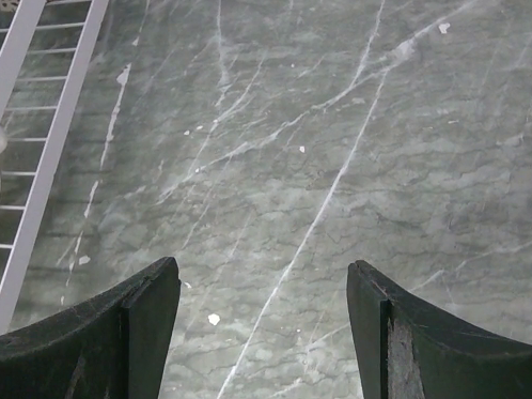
**Measure the sideways offset of the dish rack at (41, 46) from the jaws. (in m)**
Left by 0.225 meters

**From the camera, how far is the dish rack at (41, 46) in m?**
Approx. 0.398 meters

